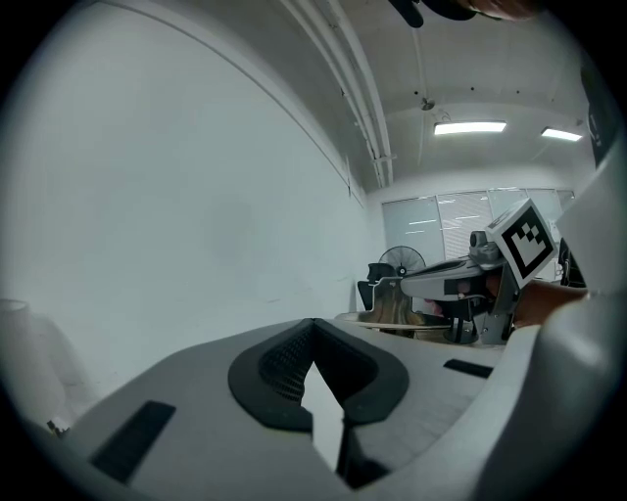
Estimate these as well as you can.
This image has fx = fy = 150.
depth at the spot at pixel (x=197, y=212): 0.356 metres.
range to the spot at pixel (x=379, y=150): 1.833 metres.
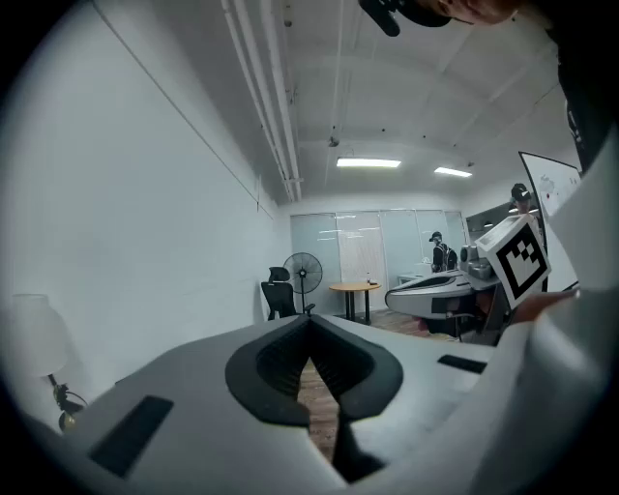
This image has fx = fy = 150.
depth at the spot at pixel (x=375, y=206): 3.295 metres.
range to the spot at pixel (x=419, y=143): 2.318 metres.
